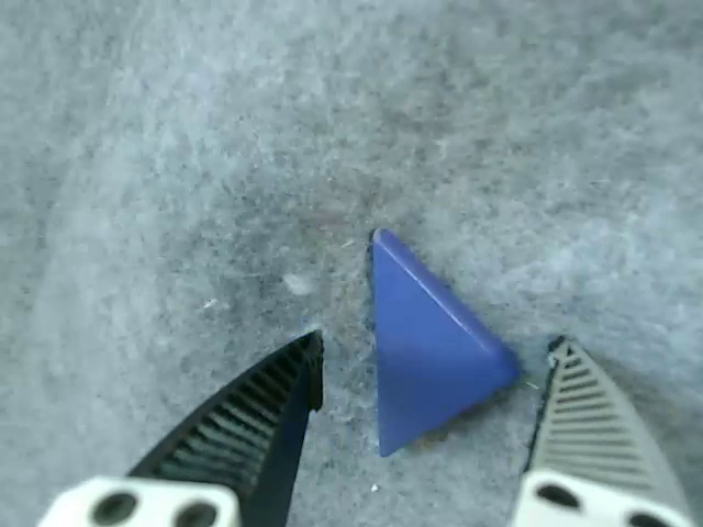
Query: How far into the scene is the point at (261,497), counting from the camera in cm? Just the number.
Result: 8.4
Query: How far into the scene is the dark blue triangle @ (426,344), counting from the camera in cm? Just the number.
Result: 12.7
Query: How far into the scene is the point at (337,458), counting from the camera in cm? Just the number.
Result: 16.1
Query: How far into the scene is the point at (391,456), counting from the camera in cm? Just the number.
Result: 15.2
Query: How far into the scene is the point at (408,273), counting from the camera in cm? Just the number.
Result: 12.4
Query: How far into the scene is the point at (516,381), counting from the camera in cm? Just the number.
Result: 12.8
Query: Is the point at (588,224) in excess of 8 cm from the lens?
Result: yes
